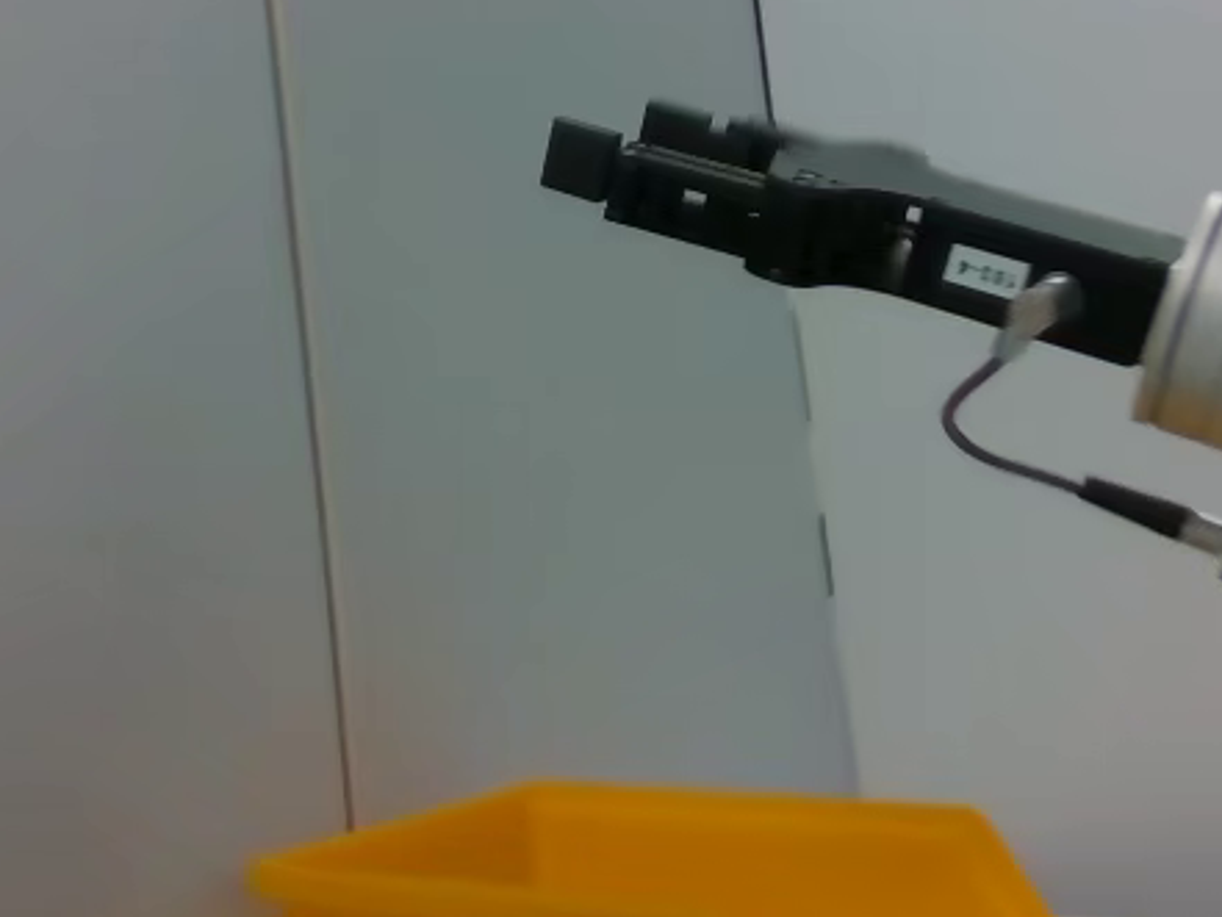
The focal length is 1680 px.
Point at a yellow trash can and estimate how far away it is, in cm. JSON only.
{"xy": [588, 865], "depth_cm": 60.6}
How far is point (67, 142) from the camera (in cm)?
54.5
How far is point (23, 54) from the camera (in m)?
0.537
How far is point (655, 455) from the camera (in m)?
0.796
